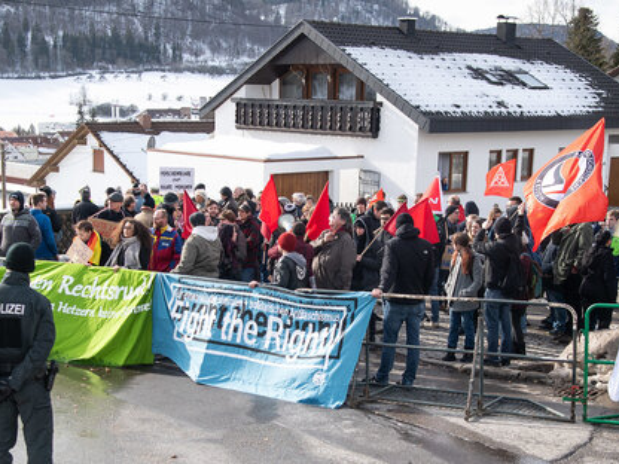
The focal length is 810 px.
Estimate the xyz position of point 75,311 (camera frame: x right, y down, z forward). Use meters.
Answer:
(-2.75, 0.93, 9.61)

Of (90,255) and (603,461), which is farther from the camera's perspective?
(90,255)

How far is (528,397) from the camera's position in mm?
8630

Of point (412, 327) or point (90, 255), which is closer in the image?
point (412, 327)

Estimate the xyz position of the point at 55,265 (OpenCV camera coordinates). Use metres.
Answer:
(-3.07, 0.41, 9.91)

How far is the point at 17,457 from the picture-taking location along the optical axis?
275 inches

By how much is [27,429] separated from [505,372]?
5.66 meters

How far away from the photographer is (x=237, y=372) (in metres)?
8.66

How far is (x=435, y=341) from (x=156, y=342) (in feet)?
12.6

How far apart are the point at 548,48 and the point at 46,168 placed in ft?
88.5

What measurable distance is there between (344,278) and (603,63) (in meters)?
41.5

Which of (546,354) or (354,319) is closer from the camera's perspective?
(354,319)

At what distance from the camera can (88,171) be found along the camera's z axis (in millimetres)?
41395

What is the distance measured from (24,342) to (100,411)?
2282mm

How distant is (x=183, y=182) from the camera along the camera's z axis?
1659cm

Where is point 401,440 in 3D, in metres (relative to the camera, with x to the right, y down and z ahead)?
(0.83, 1.90, 7.37)

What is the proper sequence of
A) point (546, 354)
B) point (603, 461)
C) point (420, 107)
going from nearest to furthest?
1. point (603, 461)
2. point (546, 354)
3. point (420, 107)

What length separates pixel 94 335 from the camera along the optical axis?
9450 millimetres

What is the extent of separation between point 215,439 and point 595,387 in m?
4.03

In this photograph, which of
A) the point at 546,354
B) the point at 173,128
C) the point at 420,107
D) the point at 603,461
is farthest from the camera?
the point at 173,128

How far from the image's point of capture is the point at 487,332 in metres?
9.56

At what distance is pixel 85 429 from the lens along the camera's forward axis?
7.65 metres

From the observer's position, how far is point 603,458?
6.97 metres
